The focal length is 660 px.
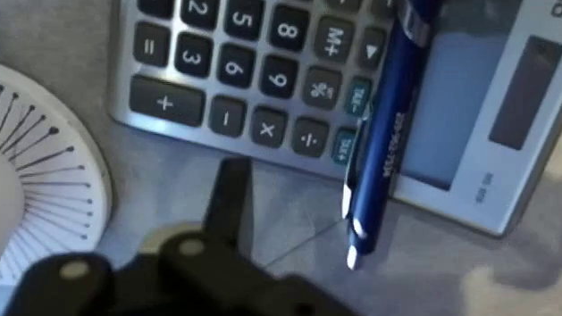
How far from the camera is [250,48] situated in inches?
7.95

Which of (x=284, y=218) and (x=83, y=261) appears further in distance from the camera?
(x=284, y=218)

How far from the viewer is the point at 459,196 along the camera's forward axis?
209 mm

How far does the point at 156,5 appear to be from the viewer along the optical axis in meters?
0.198

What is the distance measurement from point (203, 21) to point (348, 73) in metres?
0.047

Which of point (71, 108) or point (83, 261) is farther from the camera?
point (71, 108)

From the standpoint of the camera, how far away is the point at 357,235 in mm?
217

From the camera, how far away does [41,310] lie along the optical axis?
0.332 ft

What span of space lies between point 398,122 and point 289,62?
38 millimetres

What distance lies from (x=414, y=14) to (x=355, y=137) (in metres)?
0.047

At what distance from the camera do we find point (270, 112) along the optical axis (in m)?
0.211

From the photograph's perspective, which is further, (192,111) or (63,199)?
(63,199)

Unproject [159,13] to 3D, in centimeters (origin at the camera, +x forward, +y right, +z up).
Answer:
(19.9, -3.7, 4.4)

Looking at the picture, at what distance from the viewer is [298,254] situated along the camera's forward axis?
0.854 ft

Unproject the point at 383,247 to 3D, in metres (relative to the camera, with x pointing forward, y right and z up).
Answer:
(0.253, 0.039, -0.034)

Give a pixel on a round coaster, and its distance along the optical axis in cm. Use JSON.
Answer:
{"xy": [63, 152], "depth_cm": 24.2}

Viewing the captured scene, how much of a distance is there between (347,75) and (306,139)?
27 millimetres

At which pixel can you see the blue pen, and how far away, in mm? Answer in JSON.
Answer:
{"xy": [405, 52], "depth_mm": 182}

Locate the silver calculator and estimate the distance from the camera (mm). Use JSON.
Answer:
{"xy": [532, 7], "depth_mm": 173}

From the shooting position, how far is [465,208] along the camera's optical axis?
210mm
